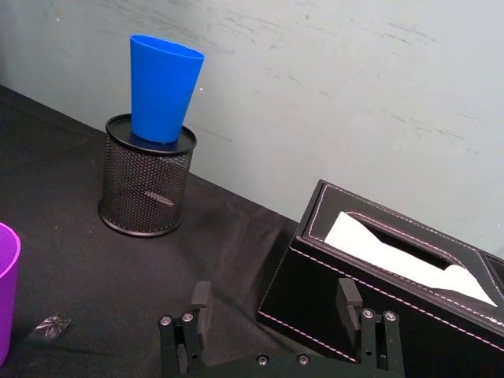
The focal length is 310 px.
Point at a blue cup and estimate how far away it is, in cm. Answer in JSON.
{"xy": [165, 66], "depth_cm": 24.3}
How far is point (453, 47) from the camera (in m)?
0.537
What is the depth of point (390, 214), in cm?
30.3
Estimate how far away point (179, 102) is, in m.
0.268
